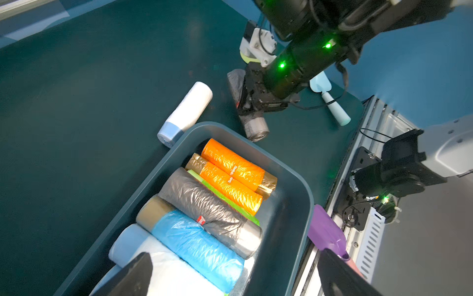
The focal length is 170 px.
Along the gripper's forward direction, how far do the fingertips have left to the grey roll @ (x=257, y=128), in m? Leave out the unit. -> 0.257
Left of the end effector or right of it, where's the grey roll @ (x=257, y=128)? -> right
